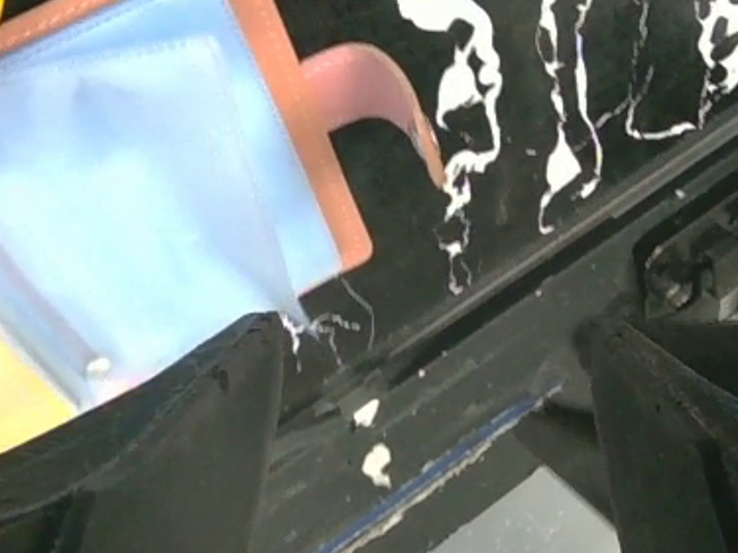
Give me the range from the camera to the spot at pixel 134,213. (Unit: cm) Tell me briefly.

Roughly 20 centimetres.

camera to the spot at pixel 211,410 longer than camera to the spot at pixel 343,292? Return a boolean.

False

Can you tell if the spot at pixel 217,451 is more than 20 centimetres away from the camera? Return a boolean.

False

Guess how far the spot at pixel 733,170 is from the lens. (Unit: cm) Tell me briefly.

Approximately 33 centimetres.

Tell me how far into the scene the spot at pixel 54,288 sits, measured from the camera. (Unit: cm) Tell me briefly.

20 centimetres or so.

What's the depth of the spot at pixel 321,189 in this frame, in cm? Tell me briefly.

I'd estimate 22 centimetres.

How far is the spot at pixel 321,189 to the spot at pixel 134,213, in cm? Tell me briefly.

approx 5 centimetres

